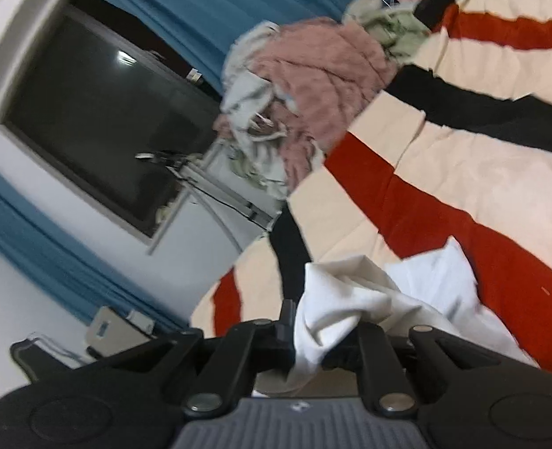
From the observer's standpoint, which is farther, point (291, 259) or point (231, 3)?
point (231, 3)

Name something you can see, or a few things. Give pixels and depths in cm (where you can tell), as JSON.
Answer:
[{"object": "dark window", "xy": [88, 109]}, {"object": "blanket", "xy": [518, 202], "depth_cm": 25.9}]

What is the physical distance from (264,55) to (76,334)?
196.3 centimetres

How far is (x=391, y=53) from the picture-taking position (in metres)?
1.109

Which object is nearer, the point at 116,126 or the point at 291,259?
the point at 291,259

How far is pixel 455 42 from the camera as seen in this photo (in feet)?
1.662

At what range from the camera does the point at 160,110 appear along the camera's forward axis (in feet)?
5.763

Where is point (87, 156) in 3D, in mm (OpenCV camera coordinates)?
(-1180, -421, 1783)

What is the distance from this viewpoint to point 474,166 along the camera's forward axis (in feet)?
1.139

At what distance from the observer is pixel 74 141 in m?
1.739

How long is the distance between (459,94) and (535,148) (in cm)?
22.0

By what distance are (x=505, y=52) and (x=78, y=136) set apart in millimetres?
2111

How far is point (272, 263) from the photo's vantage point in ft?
2.147

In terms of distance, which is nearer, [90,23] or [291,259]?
[291,259]

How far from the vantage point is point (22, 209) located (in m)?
1.676

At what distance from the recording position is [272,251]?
68.5cm

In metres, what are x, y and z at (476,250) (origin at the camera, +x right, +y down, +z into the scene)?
(0.190, 0.024, 0.272)

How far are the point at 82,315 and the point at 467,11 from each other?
2429mm
